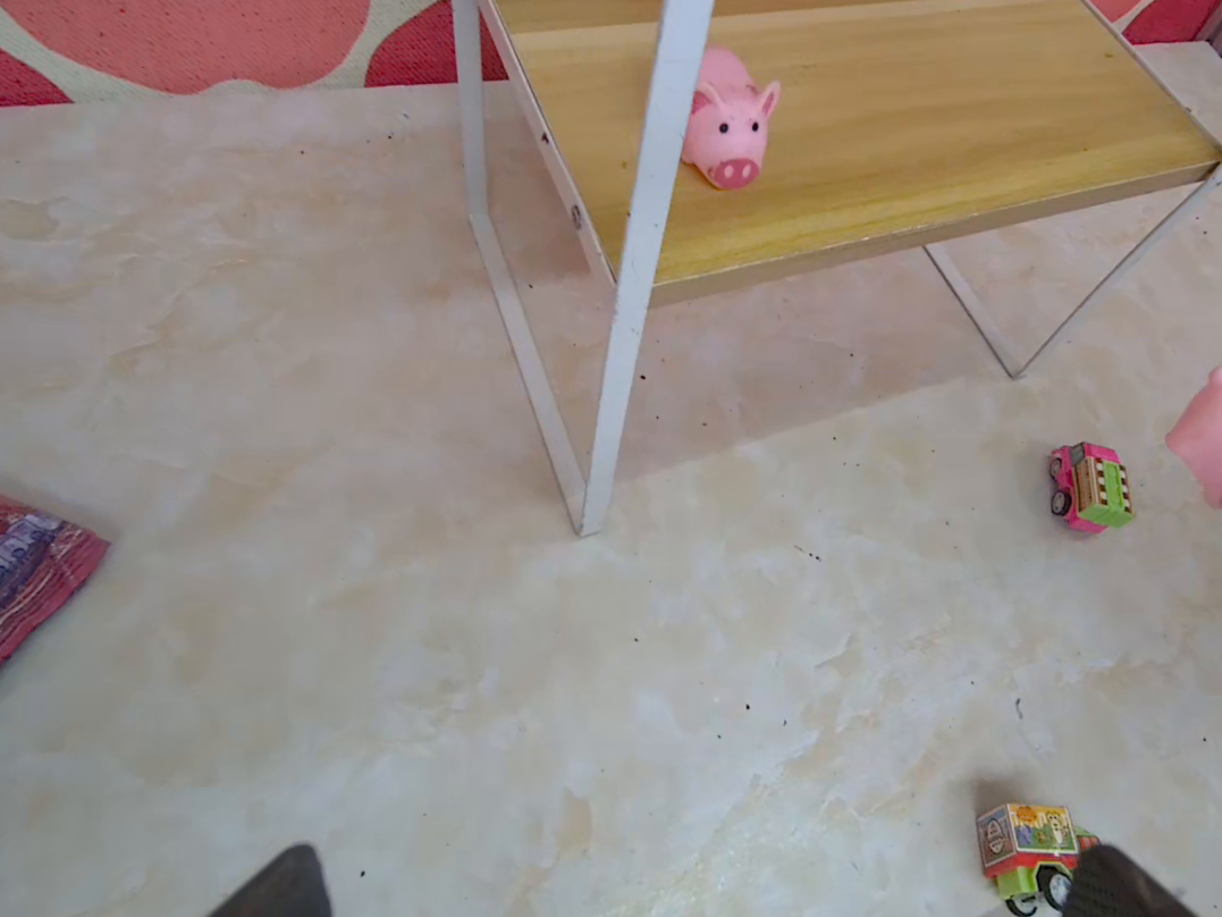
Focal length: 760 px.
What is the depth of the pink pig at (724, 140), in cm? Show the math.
Physical size ~ 3.9 cm
Endpoints: (713, 184), (744, 66)
Size in pixels = sqrt((744 - 713)**2 + (184 - 66)**2) = 122 px
Distance from the camera = focal length * physical size / size in pixels = 760 * 3.9 / 122 = 24.3 cm
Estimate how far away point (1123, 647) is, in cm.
39.6
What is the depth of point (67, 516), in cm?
32.8
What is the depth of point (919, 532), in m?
0.407
